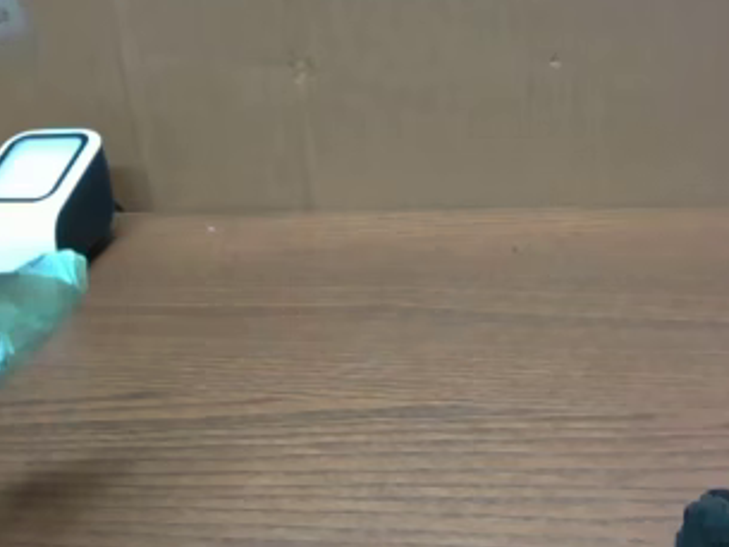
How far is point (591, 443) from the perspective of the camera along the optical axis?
38.0 cm

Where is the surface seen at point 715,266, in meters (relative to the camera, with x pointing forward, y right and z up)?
(0.521, 0.228, 0.005)

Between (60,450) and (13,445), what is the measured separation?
0.030 m

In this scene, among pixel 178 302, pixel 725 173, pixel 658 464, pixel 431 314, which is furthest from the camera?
pixel 725 173

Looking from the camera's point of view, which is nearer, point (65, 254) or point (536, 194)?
point (65, 254)

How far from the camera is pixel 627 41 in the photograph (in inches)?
21.82

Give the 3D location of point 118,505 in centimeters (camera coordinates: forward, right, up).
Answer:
(36.3, -11.7, -10.9)

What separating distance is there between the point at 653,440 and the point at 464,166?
0.971ft

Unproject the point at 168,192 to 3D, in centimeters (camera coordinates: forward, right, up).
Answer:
(67.4, -17.4, 7.2)

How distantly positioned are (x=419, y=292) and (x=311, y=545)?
22.0cm

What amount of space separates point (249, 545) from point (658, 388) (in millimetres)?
223

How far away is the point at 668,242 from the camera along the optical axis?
0.556 metres

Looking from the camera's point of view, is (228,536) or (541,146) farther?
(541,146)

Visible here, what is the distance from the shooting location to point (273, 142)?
2.082 ft

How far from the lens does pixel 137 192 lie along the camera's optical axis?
0.680 metres

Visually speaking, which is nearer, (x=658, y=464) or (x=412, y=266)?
(x=658, y=464)

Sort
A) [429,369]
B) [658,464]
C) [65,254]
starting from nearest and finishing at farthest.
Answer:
[65,254]
[658,464]
[429,369]

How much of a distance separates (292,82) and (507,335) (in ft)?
0.901

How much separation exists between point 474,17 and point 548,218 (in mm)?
161

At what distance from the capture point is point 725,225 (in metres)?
0.572

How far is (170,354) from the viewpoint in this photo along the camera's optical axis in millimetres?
473

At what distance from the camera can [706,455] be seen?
367mm

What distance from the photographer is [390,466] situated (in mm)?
375
